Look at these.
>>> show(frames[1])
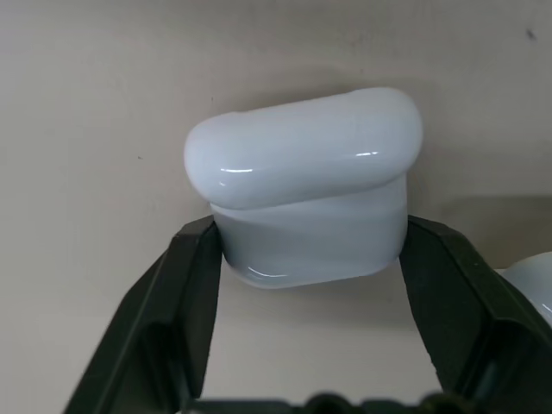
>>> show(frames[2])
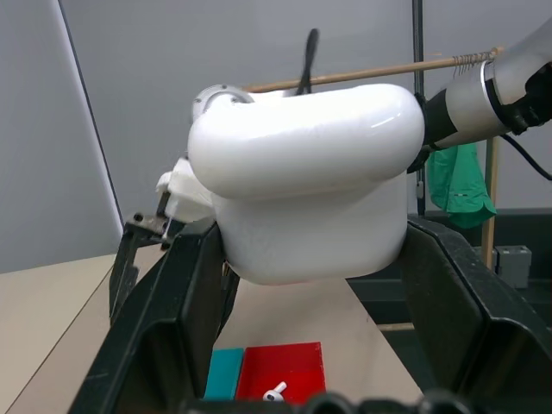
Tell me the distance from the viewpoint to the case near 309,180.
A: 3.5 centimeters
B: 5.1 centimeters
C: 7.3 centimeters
C
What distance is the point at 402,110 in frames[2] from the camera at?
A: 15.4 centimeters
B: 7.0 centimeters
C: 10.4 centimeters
B
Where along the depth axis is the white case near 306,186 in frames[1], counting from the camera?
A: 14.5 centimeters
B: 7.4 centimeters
B
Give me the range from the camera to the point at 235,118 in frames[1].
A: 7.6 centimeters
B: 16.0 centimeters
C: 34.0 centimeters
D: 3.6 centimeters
A
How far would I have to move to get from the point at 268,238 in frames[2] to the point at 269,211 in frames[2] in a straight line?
0.8 centimeters
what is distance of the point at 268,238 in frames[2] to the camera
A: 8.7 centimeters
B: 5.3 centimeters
A
